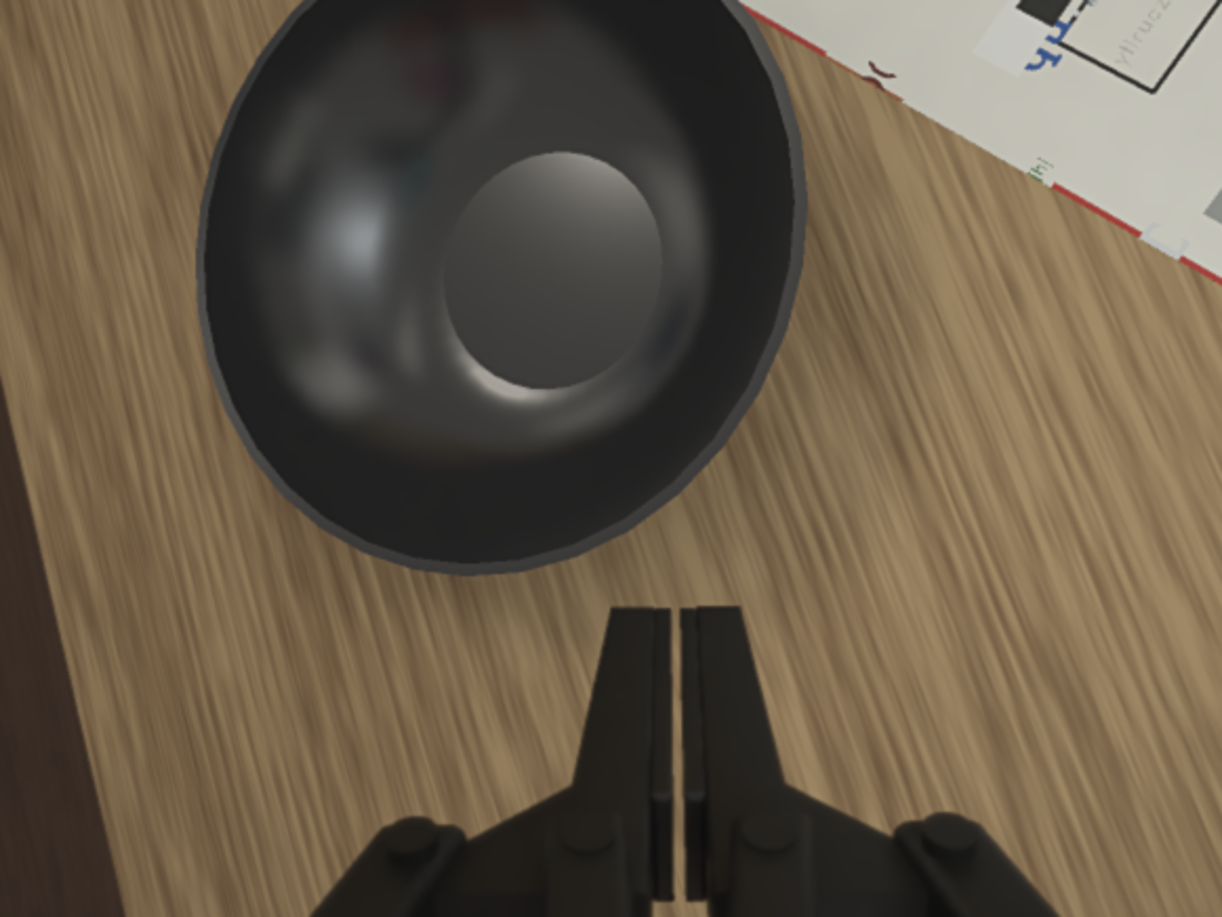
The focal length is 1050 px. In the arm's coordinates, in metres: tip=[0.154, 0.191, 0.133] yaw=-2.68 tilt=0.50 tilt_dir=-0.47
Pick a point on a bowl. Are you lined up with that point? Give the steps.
Bowl: at (501, 240)
Spot straight below the gripper: (852, 569)
Error right in the picture ≈ -0.100 m
Error up in the picture ≈ 0.097 m
Picture right, in the arm's axes = (cos(yaw), sin(yaw)) = (cos(-2.68), sin(-2.68)) = (-0.895, -0.445)
Picture up, in the arm's axes = (-sin(yaw), cos(yaw)) = (0.445, -0.895)
Move = error right × picture right + error up × picture up = -0.100 × (-0.895, -0.445) + 0.097 × (0.445, -0.895) = (0.133, -0.042) m
Target = tip + move = (0.154, 0.191) + (0.133, -0.042) = (0.287, 0.149) m
Distance to move = √(0.133² + (-0.042)²) = 0.139 m
Lined up (within 0.02 m)? 0.139 ≥ 0.02, so no
